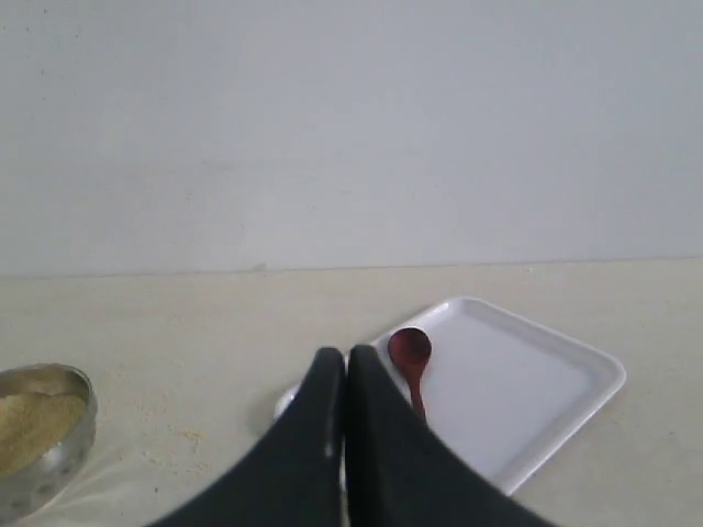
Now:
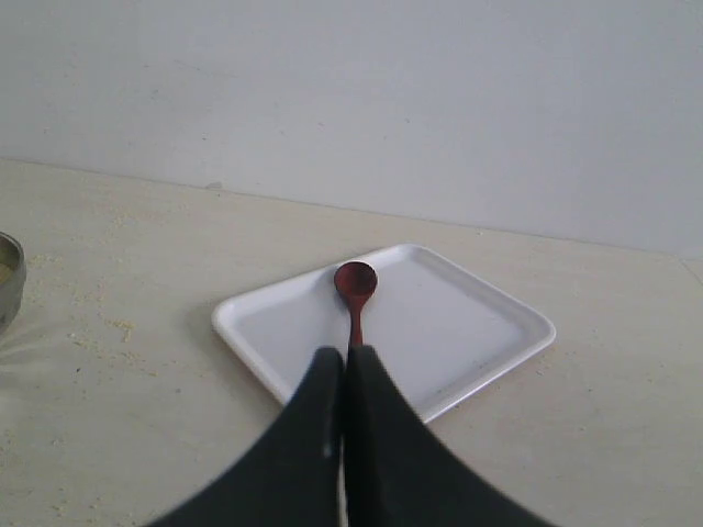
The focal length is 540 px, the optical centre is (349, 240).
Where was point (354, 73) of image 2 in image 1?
[372, 140]
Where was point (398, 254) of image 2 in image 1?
[448, 310]
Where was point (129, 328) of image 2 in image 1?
[198, 437]
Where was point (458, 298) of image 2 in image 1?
[517, 348]
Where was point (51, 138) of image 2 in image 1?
[102, 251]
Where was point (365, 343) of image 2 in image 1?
[427, 414]
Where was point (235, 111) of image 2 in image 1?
[266, 196]
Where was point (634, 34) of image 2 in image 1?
[646, 52]
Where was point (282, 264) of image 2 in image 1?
[335, 340]
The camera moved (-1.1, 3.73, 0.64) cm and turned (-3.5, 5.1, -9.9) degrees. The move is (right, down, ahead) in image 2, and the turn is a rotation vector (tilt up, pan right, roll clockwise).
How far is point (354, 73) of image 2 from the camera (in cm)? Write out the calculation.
Same point in image 1: (372, 140)
Lens distortion: small
With the camera's turn undone = (372, 140) rotated by (3.5, -5.1, 9.9) degrees = (344, 107)
Shift in y = 107 - 73 = 34 px
Pixels from centre = 107 - 240 = -133 px
Depth = (focal length * move down - pixels from centre * move ahead) / shift = (540 * 3.73 - (-133) * 0.64) / 34 = (2014.2 - (-85.12)) / 34 = 2099.32 / 34 = 61.7 cm
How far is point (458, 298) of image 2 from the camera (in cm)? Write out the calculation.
Same point in image 1: (517, 348)
Lens distortion: small
With the camera's turn undone = (517, 348) rotated by (3.5, -5.1, 9.9) degrees = (447, 334)
Shift in y = 334 - 298 = 36 px
Pixels from centre = 334 - 240 = 94 px
Depth = (focal length * move down - pixels from centre * move ahead) / shift = (540 * 3.73 - 94 * 0.64) / 36 = (2014.2 - 60.16) / 36 = 1954.04 / 36 = 54.3 cm
